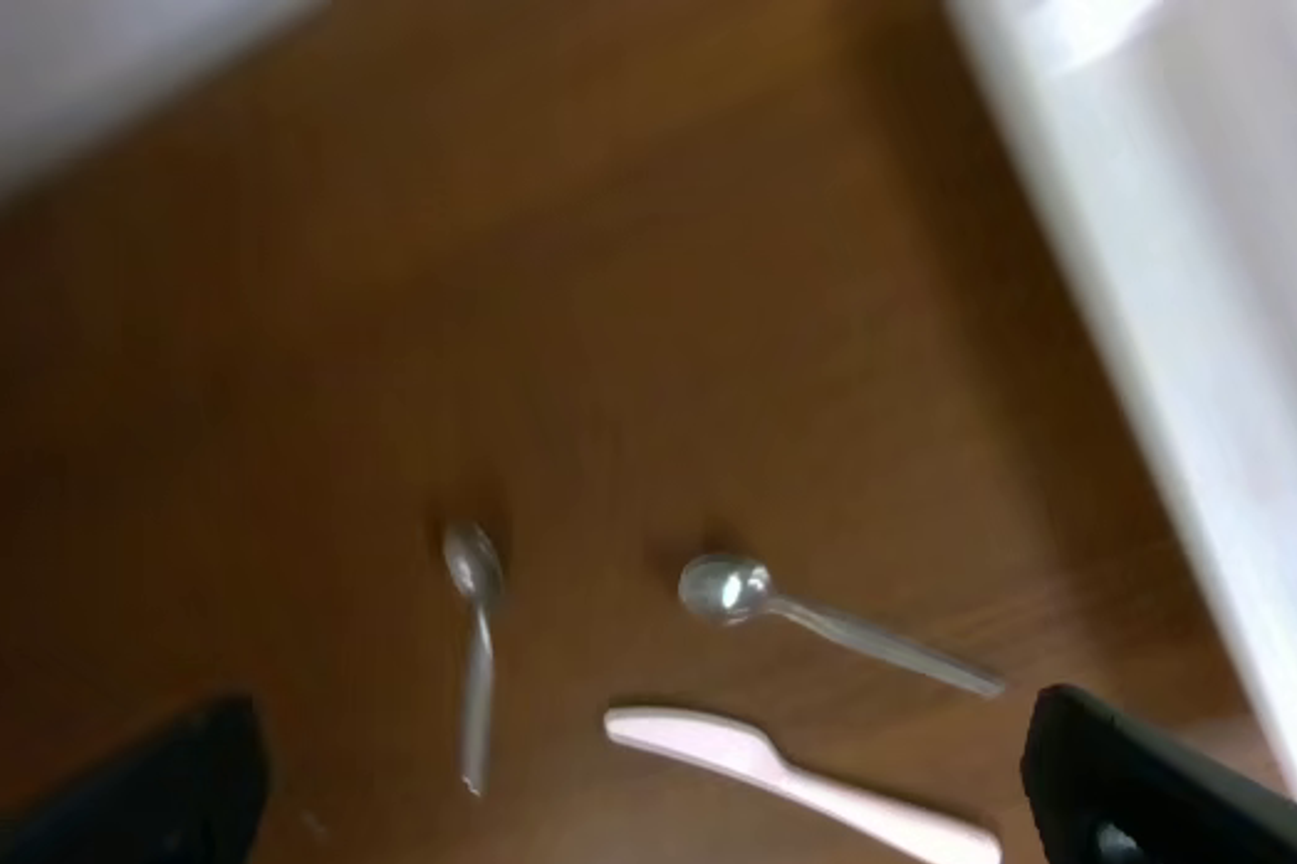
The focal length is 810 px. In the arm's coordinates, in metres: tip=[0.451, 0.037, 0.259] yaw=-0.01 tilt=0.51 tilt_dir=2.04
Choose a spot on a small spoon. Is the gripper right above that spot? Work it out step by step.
Small spoon: pixel (469, 548)
Going straight down, the gripper lands at: (802, 523)
Offset right in the picture ~ -0.154 m
Offset up in the picture ~ -0.017 m
Picture right, in the arm's axes = (cos(yaw), sin(yaw)) = (cos(-0.01), sin(-0.01)) = (1.000, -0.010)
Picture up, in the arm's axes = (-sin(yaw), cos(yaw)) = (0.010, 1.000)
Move = offset right * picture right + offset up * picture up = -0.154 * (1.000, -0.010) + (-0.017) * (0.010, 1.000) = (-0.154, -0.015) m
Goal = tip + move = (0.451, 0.037) + (-0.154, -0.015) = (0.297, 0.022) m
Distance to move = sqrt((-0.154)**2 + (-0.015)**2) = 0.155 m
Lined up (within 0.02 m)? 0.155 >= 0.02, so no
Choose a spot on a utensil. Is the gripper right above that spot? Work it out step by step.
Utensil: pixel (694, 738)
Going straight down, the gripper lands at: (802, 523)
Offset right in the picture ~ -0.047 m
Offset up in the picture ~ -0.099 m
Picture right, in the arm's axes = (cos(yaw), sin(yaw)) = (cos(-0.01), sin(-0.01)) = (1.000, -0.010)
Picture up, in the arm's axes = (-sin(yaw), cos(yaw)) = (0.010, 1.000)
Move = offset right * picture right + offset up * picture up = -0.047 * (1.000, -0.010) + (-0.099) * (0.010, 1.000) = (-0.048, -0.099) m
Goal = tip + move = (0.451, 0.037) + (-0.048, -0.099) = (0.403, -0.062) m
Distance to move = sqrt((-0.048)**2 + (-0.099)**2) = 0.110 m
Lined up (within 0.02 m)? 0.110 >= 0.02, so no
